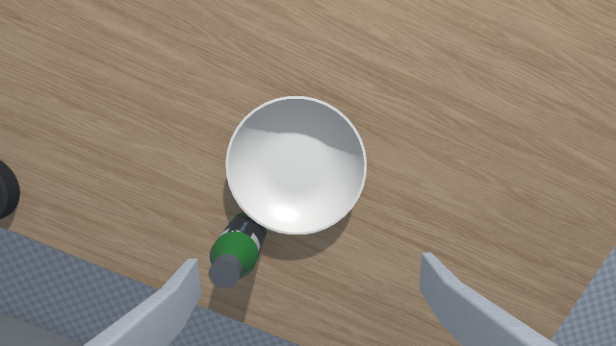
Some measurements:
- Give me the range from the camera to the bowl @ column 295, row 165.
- approx. 39.4 cm
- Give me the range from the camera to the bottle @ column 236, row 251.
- approx. 31.7 cm
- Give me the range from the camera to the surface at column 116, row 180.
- approx. 40.4 cm
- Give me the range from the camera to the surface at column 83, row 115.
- approx. 38.8 cm
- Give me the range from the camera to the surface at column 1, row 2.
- approx. 36.5 cm
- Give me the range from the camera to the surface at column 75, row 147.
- approx. 39.6 cm
